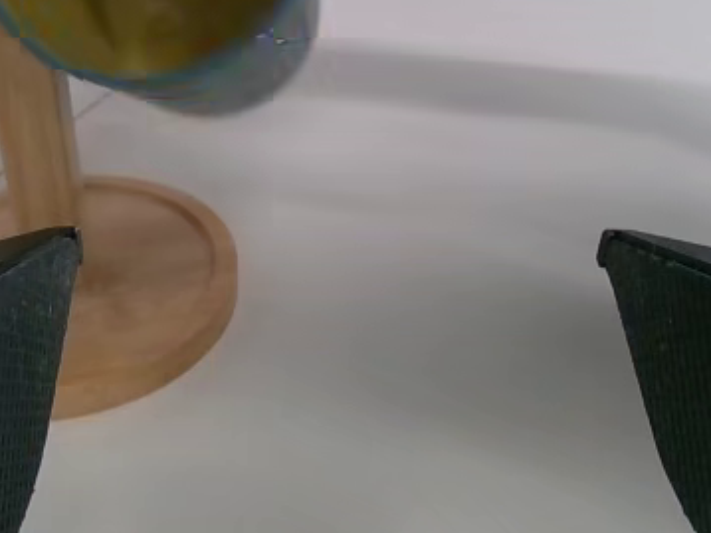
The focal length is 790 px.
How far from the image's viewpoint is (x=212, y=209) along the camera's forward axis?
1.090 ft

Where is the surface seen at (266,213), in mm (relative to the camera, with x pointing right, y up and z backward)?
(-38, 23, -331)

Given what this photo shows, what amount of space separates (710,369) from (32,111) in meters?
0.206

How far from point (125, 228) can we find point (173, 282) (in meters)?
0.040

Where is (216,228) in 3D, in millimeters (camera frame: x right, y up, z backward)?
(-54, 15, -300)

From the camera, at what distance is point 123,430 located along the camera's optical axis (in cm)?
23.4

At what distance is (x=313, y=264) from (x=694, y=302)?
0.739 feet

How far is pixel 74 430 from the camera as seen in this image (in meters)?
0.232

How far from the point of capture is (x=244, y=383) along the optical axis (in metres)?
0.253

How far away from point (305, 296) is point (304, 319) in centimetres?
1.3

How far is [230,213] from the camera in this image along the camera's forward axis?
33.0 centimetres

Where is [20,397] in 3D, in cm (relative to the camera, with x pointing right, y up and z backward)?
(-3.4, -1.3, -7.8)

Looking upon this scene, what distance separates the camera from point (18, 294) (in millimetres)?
78

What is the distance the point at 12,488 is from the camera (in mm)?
76

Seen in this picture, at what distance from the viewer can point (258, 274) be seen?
0.980 ft

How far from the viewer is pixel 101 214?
304 millimetres
